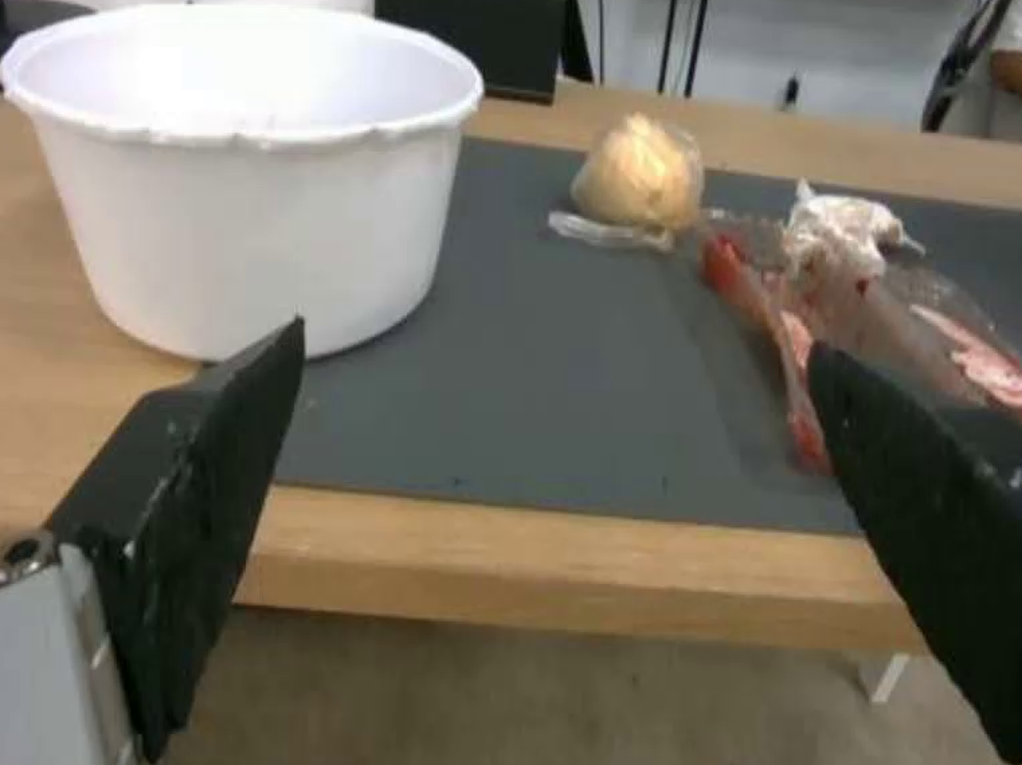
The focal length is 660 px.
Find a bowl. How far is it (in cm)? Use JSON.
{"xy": [250, 159], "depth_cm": 25.8}
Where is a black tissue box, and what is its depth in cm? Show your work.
Location: (497, 18)
Edges: (375, 10), (560, 41)
Apparent size = √((560 - 375)² + (41 - 10)²) = 188 px
True size ≈ 19.5 cm
Distance from the camera = focal length × true size / apparent size = 660 × 19.5 / 188 = 68.5 cm
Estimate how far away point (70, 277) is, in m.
0.360
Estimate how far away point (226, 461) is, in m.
0.098
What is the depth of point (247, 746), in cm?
100.4
